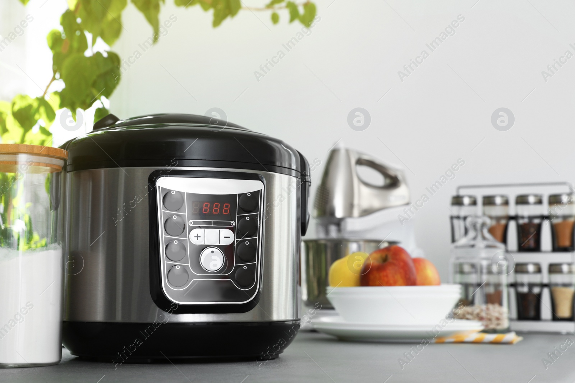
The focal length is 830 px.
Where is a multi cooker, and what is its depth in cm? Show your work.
Pixel: (181, 239)
Endpoints: (126, 362), (234, 126)
Apparent size = sqrt((234 - 126)**2 + (362 - 126)**2) = 260 px
Real size ~ 29.0 cm
Depth = focal length * real size / apparent size = 830 * 29.0 / 260 = 92.6 cm
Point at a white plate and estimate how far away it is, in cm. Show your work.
Pixel: (392, 330)
Endpoints: (313, 327), (482, 329)
Apparent size = sqrt((482 - 313)**2 + (329 - 327)**2) = 169 px
Real size ~ 24.1 cm
Depth = focal length * real size / apparent size = 830 * 24.1 / 169 = 118.4 cm
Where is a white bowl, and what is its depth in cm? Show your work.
Pixel: (395, 304)
Endpoints: (332, 304), (457, 301)
Apparent size = sqrt((457 - 332)**2 + (304 - 301)**2) = 125 px
Real size ~ 18.0 cm
Depth = focal length * real size / apparent size = 830 * 18.0 / 125 = 119.5 cm
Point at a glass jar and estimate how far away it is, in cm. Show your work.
Pixel: (482, 276)
Endpoints: (473, 215), (491, 331)
Apparent size = sqrt((491 - 473)**2 + (331 - 215)**2) = 117 px
Real size ~ 19.6 cm
Depth = focal length * real size / apparent size = 830 * 19.6 / 117 = 139.0 cm
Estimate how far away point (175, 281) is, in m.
0.905
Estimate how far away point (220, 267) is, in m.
0.921
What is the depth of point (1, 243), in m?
0.887
